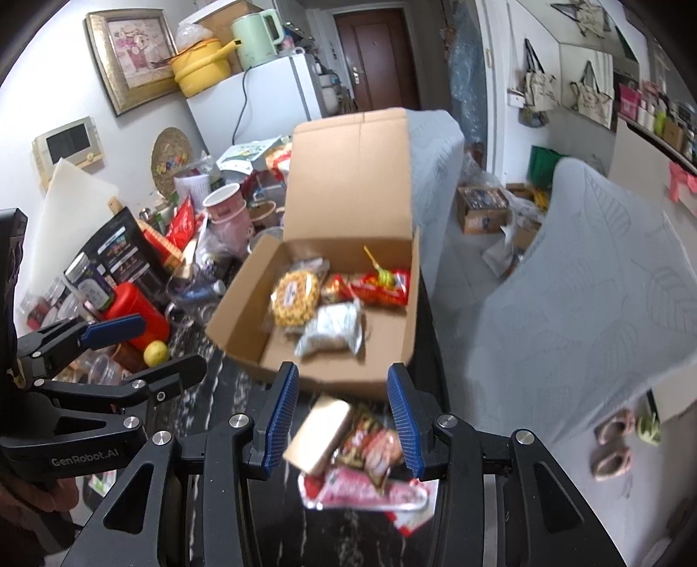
> In terms of depth, which comes first from the camera: pixel (441, 448) or pixel (407, 150)? Answer in a sentence.
The closer one is pixel (441, 448).
> Tell me the distance between pixel (349, 133) and pixel (441, 448). Measure in centimetres. Tell me briefly.
Roughly 50.2 centimeters in a straight line.
> Now determine: pixel (228, 221) or pixel (349, 133), which is farther from the camera? Answer in a sentence.
Pixel (228, 221) is farther.
> Give me the range from the camera to pixel (287, 278). Measure in centimetres. Answer in a sentence.
It's 43.3 centimeters away.
